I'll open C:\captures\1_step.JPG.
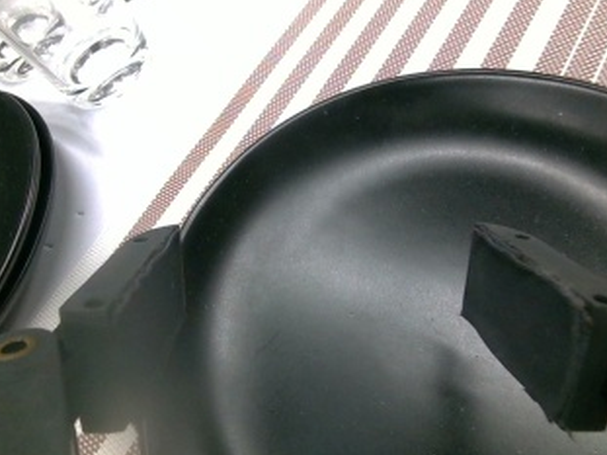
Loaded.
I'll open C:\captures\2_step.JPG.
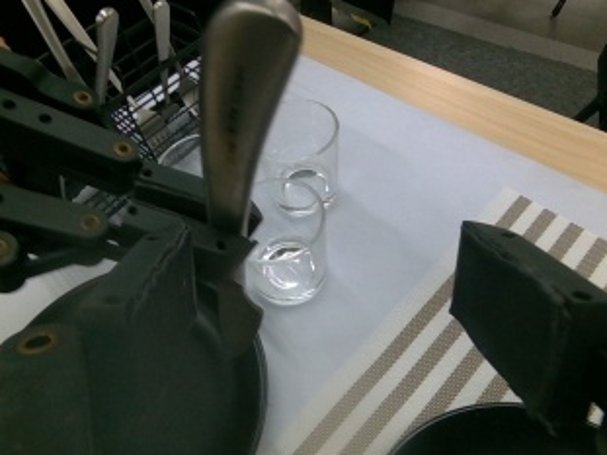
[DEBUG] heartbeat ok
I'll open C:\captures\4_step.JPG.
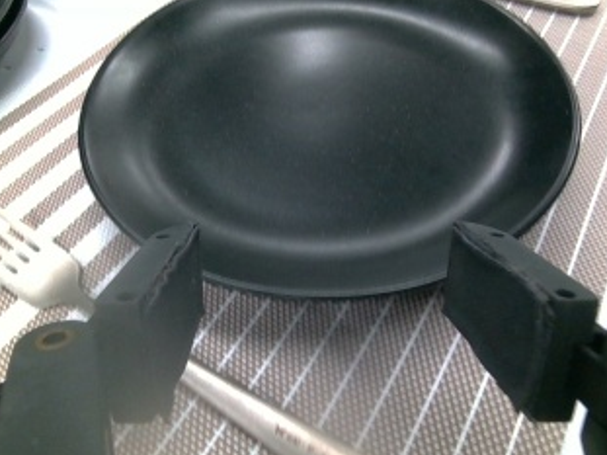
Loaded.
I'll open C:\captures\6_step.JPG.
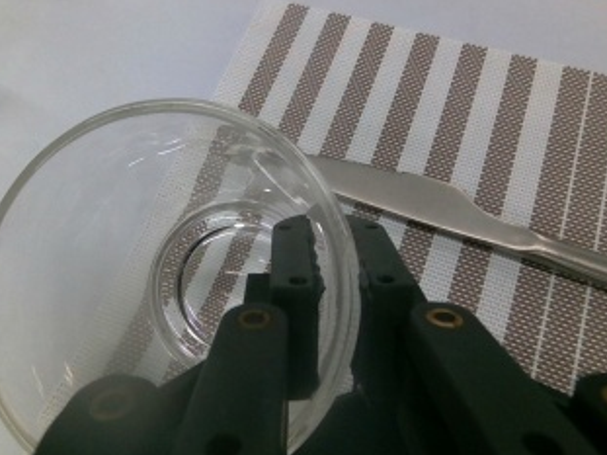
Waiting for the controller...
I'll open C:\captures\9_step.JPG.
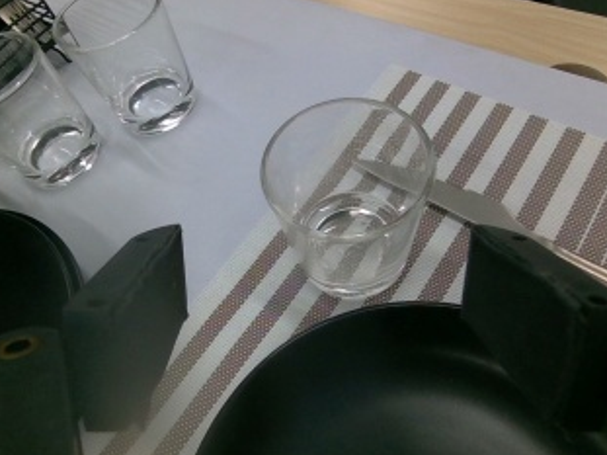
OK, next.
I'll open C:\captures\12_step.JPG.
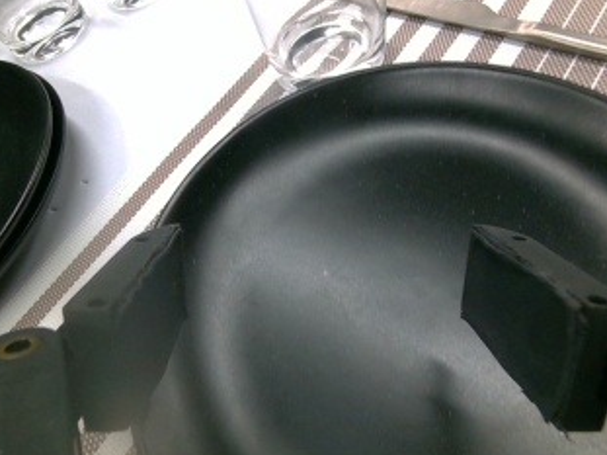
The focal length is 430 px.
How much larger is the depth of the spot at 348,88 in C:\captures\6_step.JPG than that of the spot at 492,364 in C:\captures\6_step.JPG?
137 mm farther.

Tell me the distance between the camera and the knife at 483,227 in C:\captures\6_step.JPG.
It's roughly 170 mm from the lens.

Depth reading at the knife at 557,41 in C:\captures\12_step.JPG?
Around 214 mm.

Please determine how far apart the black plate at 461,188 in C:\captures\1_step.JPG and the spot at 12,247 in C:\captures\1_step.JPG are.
Estimated: 188 mm.

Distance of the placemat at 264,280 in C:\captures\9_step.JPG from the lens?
Roughly 250 mm.

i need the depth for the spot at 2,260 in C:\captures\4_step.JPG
Estimated at 172 mm.

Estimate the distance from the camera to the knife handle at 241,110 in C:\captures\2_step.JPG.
About 85 mm.

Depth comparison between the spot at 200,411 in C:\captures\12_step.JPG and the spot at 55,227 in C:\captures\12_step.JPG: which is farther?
Looks like the spot at 55,227 in C:\captures\12_step.JPG.

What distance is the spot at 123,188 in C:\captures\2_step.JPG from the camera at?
137 mm from the camera.

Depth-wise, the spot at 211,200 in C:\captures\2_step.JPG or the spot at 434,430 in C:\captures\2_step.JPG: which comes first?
Closer: the spot at 211,200 in C:\captures\2_step.JPG

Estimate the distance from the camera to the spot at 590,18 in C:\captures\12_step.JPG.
223 mm from the camera.

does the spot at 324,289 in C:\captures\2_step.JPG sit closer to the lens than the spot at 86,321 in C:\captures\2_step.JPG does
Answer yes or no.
No

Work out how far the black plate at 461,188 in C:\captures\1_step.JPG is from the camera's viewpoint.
It's 171 mm away.

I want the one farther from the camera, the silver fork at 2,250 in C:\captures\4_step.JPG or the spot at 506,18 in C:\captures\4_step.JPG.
Looks like the spot at 506,18 in C:\captures\4_step.JPG.

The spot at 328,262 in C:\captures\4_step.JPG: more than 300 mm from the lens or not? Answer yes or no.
No

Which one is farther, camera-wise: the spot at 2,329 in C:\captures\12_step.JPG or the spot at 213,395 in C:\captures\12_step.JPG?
Farther: the spot at 2,329 in C:\captures\12_step.JPG

